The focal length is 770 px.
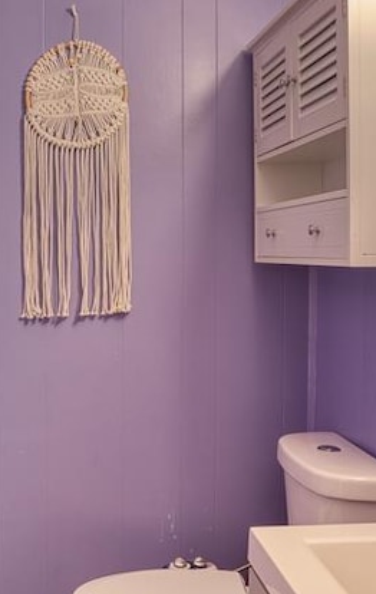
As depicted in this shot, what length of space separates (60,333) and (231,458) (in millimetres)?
622

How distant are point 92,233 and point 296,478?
87cm

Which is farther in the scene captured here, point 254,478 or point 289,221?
point 254,478

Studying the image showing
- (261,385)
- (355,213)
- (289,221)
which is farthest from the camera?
(261,385)

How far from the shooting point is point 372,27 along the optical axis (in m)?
1.55

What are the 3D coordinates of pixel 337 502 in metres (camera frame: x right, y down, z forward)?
(0.33, 0.45, 1.70)

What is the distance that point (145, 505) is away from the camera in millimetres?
2222

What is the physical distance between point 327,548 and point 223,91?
1426mm

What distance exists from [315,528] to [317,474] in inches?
18.0

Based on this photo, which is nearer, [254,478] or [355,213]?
[355,213]

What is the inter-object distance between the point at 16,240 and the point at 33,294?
0.16 m

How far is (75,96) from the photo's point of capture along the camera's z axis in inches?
84.8

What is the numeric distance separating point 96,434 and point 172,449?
228 mm

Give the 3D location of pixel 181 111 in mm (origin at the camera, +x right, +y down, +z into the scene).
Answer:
(-22, -525, 2224)

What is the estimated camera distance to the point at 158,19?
2.21 meters

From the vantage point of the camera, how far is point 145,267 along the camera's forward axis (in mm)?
2211

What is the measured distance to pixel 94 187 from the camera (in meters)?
2.16

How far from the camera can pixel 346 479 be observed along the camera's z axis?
65.4 inches

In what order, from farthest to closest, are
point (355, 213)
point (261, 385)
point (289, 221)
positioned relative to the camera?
point (261, 385) > point (289, 221) > point (355, 213)

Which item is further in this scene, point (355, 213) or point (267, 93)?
point (267, 93)

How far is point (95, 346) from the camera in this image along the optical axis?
219 centimetres

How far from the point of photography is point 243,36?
225 centimetres

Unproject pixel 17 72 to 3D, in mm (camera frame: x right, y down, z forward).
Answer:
(-476, -623, 2149)
